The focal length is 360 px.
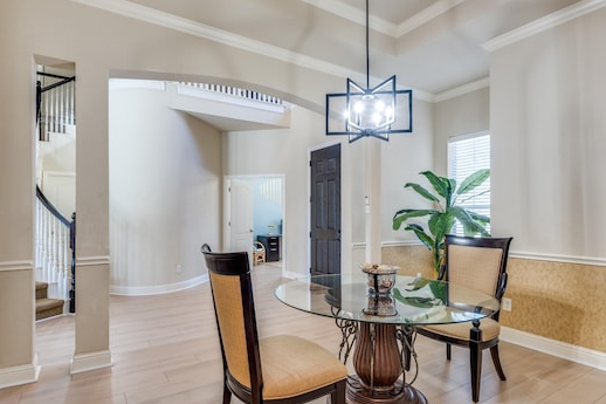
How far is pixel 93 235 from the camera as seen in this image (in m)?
2.76

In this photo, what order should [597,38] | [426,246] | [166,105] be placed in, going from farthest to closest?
1. [166,105]
2. [426,246]
3. [597,38]

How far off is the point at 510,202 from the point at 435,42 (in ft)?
5.67

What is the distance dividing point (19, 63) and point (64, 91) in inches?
113

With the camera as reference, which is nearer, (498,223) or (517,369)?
(517,369)

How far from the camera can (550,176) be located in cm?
319

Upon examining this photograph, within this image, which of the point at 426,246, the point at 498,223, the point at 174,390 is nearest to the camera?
the point at 174,390

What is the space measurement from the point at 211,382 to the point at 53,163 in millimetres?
5298

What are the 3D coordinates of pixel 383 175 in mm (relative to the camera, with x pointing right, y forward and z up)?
(1052, 4740, 355)

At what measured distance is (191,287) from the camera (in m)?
5.98

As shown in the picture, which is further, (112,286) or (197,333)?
(112,286)

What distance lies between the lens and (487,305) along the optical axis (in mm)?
2111

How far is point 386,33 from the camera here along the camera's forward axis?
382 cm

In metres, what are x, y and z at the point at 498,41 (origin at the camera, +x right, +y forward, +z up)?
(1.91, 3.53, 1.56)

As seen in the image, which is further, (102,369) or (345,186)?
(345,186)

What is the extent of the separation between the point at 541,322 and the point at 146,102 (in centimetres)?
578

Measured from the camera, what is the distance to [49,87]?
3.00m

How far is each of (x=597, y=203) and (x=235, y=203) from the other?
5.84m

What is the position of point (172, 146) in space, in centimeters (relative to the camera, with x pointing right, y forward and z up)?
(-215, 587, 91)

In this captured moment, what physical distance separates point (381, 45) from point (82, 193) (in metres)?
3.18

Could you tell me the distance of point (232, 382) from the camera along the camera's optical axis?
182 cm

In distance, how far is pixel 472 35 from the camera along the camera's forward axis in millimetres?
3445

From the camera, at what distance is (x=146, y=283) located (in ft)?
18.0
